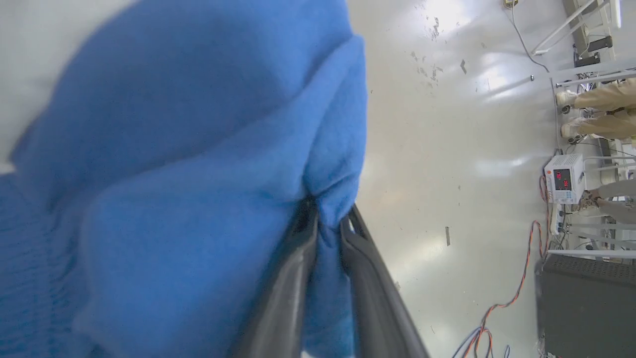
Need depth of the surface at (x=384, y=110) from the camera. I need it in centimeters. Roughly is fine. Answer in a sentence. The estimated depth of the surface at (x=384, y=110) from the camera is 23 centimeters.
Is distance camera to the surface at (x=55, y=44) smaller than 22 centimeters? Yep
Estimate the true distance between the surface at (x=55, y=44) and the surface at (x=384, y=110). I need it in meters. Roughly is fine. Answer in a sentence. In the real scene, the surface at (x=55, y=44) and the surface at (x=384, y=110) are separated by 0.22 meters, point to point.
